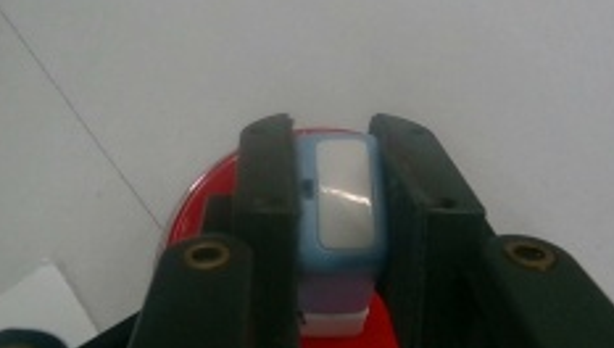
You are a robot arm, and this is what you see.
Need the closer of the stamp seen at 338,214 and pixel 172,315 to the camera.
pixel 172,315
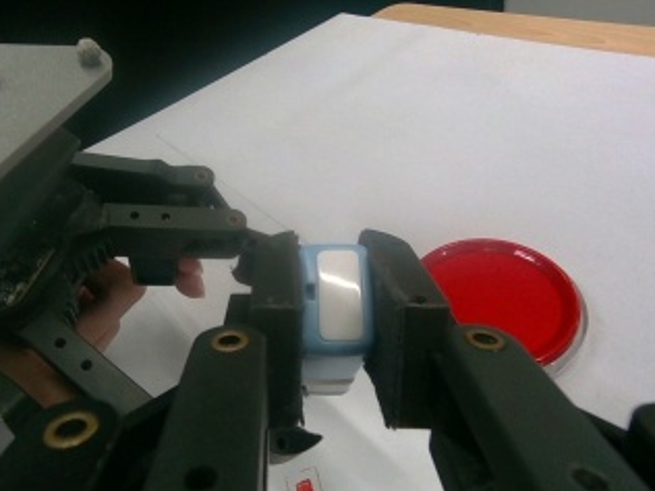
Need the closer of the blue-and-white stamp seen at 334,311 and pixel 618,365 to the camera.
the blue-and-white stamp seen at 334,311
